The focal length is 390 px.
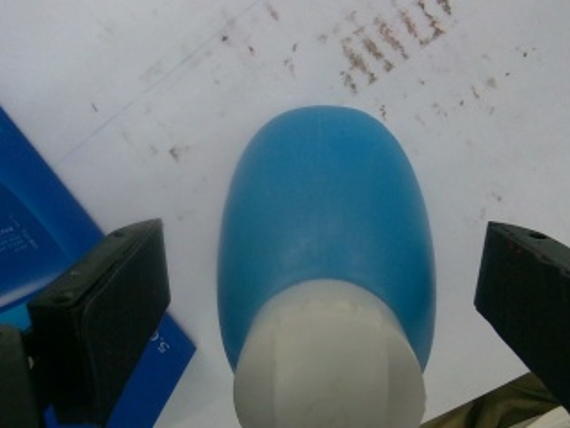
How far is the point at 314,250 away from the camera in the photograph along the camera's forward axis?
0.07m

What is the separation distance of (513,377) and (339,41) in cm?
25.1

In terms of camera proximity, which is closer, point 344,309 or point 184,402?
point 344,309

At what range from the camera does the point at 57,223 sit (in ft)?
0.74

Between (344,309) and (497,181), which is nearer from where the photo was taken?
(344,309)

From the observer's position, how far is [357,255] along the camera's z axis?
75mm

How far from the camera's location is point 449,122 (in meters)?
0.23

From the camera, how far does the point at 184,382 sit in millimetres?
283

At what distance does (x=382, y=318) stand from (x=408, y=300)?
19mm

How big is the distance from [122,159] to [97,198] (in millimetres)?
32

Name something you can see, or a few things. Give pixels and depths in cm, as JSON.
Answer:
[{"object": "blue bottle", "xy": [325, 223], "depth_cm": 7.7}]

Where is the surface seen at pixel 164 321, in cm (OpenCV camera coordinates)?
(-8.2, 7.3, 26.1)

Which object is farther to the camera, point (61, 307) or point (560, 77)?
point (560, 77)

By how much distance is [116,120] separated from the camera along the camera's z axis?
0.24 meters

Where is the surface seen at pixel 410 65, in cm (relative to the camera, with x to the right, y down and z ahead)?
(7.3, -8.6, 22.4)

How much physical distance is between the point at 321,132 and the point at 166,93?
0.581 feet

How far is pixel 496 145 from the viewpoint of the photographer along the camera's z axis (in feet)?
0.76

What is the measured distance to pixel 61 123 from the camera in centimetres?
24.5
